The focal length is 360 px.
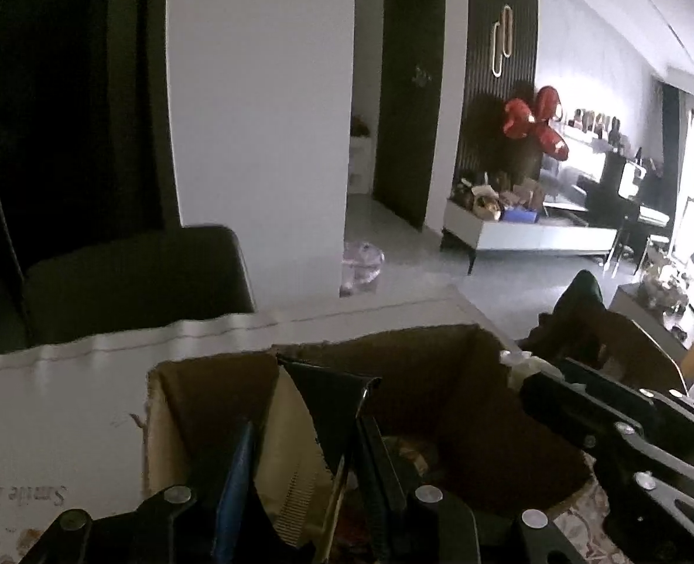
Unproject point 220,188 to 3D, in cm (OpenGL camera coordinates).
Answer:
(-40.2, 31.7, -110.3)

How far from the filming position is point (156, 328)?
44.4 centimetres

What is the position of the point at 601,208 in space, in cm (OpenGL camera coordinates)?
(244.3, 79.4, -278.3)

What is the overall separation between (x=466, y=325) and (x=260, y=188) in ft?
3.422

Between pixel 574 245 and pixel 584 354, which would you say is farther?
pixel 574 245

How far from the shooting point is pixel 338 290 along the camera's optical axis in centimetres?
151.3

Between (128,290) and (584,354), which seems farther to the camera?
(584,354)

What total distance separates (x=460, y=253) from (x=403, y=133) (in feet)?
3.824

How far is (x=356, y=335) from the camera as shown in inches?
18.50

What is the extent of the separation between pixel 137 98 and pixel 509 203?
211.9 cm

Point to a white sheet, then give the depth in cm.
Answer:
[31, 406], 29.1 cm

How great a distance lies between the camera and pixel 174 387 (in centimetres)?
19.3

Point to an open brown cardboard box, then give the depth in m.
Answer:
(477,406), 0.256 m

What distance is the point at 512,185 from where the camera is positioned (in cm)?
236.6

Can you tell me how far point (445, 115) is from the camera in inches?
89.47

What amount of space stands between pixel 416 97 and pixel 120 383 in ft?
9.419

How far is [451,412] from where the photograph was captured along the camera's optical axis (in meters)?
0.285

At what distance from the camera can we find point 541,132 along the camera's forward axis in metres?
2.066

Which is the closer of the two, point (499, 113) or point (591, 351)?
point (591, 351)
